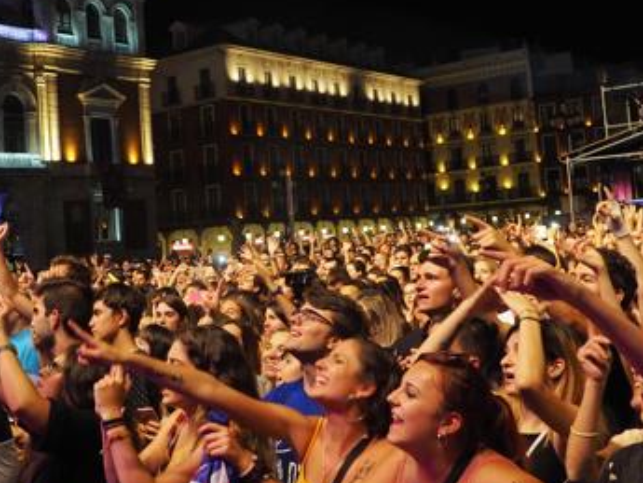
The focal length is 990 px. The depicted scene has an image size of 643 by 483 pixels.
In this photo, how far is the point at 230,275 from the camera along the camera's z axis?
12.0 metres

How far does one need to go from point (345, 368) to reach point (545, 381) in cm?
76

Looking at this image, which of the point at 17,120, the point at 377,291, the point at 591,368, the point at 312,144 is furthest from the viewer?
the point at 312,144

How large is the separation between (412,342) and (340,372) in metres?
2.29

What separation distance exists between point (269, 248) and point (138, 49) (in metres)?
35.8

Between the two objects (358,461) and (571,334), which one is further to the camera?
(571,334)

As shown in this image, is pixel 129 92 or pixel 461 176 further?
pixel 461 176

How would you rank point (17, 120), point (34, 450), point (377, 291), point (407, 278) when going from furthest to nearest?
point (17, 120)
point (407, 278)
point (377, 291)
point (34, 450)

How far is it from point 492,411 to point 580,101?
72.4 m

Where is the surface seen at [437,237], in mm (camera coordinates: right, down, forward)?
(628, -21, 5398)

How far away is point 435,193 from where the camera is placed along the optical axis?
7885cm

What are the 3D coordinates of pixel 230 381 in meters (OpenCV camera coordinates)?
(-0.38, 0.58, 4.12)

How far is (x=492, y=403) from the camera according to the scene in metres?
3.20

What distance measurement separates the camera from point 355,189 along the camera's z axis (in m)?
70.7

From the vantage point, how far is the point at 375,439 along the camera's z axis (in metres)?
3.58

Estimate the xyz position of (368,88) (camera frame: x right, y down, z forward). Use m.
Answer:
(3.48, -11.43, 73.70)

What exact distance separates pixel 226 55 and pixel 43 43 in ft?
54.4

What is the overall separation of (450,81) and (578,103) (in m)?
11.0

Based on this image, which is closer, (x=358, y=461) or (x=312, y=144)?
(x=358, y=461)

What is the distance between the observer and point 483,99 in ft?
252

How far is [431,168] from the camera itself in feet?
261

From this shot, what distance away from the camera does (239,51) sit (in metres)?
61.5

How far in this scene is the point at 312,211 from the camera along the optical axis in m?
66.1
